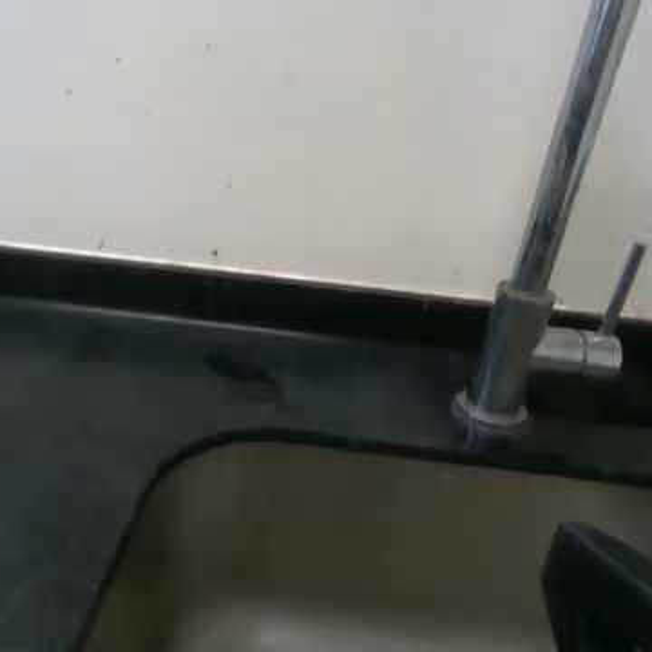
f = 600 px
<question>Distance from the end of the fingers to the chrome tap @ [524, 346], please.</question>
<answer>13.6 inches</answer>
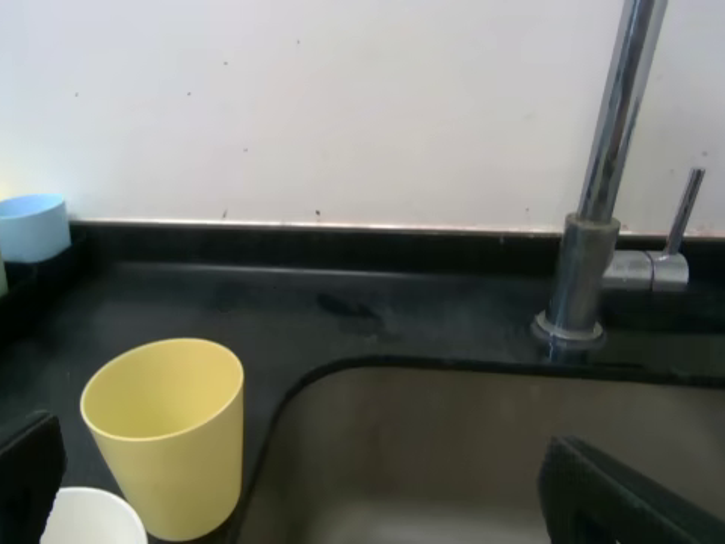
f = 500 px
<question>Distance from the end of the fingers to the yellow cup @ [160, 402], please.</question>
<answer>7.8 inches</answer>
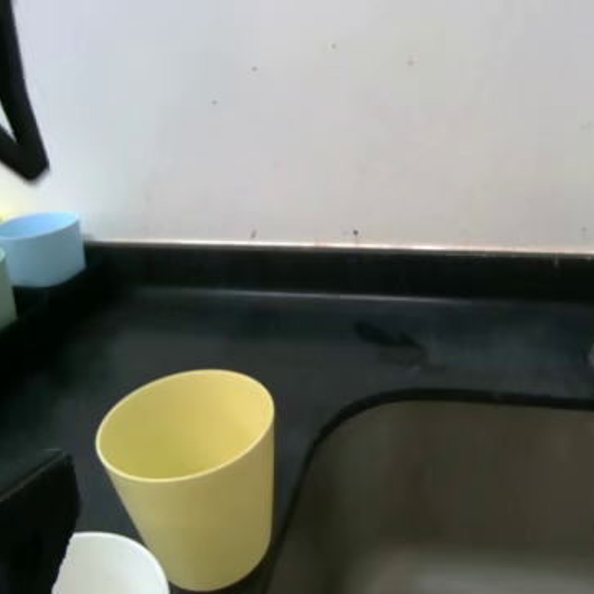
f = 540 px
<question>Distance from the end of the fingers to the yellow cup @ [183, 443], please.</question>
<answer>7.8 inches</answer>
